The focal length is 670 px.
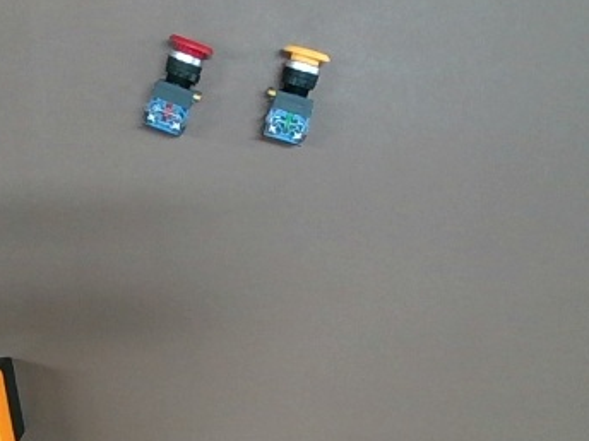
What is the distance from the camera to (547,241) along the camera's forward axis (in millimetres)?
620

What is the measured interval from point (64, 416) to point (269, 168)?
29.8 cm

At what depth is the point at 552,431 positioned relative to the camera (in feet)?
2.141

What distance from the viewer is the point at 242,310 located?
59.6cm

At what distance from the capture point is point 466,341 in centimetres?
62.7

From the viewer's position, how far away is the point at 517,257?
619mm

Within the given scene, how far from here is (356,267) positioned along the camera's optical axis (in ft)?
1.976

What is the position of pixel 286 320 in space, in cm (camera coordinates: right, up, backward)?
(-0.8, -9.0, -60.2)

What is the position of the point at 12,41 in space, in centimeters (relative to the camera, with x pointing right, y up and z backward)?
(-23.6, 15.1, -53.2)

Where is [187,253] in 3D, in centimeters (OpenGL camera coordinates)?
(-9.5, -3.0, -58.1)

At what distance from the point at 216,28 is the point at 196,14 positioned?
0.020 meters

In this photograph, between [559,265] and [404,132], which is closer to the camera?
[404,132]

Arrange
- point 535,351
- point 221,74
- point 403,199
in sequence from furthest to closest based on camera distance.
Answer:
point 535,351
point 403,199
point 221,74

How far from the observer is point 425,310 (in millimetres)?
617

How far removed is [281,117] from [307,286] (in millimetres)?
155

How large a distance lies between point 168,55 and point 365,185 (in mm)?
202

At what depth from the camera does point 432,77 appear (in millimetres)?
582

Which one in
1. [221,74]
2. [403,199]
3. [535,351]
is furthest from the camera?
[535,351]

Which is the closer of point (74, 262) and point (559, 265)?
point (74, 262)

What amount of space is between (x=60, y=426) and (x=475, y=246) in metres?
0.412

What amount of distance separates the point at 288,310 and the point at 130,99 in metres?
0.232

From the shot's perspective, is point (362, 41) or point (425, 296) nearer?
point (362, 41)

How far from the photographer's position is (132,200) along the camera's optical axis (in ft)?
1.861
